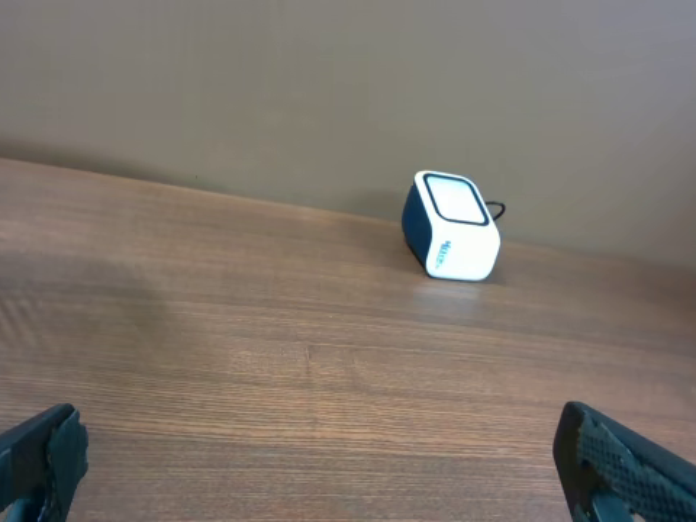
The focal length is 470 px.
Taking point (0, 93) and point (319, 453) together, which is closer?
point (319, 453)

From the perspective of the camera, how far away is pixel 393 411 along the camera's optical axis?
35.1 cm

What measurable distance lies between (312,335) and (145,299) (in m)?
0.143

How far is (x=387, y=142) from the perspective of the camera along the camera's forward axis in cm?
62.3

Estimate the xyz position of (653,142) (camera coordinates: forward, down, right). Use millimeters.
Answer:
(677, -165, 426)

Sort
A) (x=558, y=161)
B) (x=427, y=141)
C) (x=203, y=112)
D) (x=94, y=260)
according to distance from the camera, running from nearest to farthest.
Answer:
(x=94, y=260), (x=203, y=112), (x=427, y=141), (x=558, y=161)

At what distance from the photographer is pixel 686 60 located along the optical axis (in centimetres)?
62.3

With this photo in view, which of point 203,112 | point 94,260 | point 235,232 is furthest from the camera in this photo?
point 203,112

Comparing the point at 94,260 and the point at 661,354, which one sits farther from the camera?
the point at 661,354

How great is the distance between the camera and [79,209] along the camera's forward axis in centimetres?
47.8

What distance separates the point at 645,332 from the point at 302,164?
0.463 metres

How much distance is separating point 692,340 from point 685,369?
84 mm

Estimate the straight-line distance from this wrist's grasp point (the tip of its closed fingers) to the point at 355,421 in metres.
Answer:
0.250

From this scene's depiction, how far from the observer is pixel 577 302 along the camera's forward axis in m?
0.586

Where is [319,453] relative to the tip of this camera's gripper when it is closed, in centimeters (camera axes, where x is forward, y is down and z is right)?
(20.5, 8.9, -1.2)

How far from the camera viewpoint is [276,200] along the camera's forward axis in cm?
64.1

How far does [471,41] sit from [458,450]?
0.470 m

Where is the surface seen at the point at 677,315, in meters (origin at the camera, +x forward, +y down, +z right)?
(0.628, 0.071, 0.426)

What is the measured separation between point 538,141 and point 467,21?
191 millimetres

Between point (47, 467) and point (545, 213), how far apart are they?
0.729 meters

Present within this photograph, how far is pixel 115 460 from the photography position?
258 millimetres

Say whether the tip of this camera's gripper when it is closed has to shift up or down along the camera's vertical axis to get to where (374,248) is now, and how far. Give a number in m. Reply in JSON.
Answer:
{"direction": "up", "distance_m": 0.049}

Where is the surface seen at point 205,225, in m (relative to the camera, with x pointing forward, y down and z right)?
(0.516, -0.040, -0.160)

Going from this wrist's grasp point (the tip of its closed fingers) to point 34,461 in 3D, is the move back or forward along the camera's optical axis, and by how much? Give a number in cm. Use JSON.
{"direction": "back", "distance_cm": 1.9}

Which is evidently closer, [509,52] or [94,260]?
[94,260]

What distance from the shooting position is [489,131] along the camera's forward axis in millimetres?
634

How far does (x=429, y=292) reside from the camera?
1.698 feet
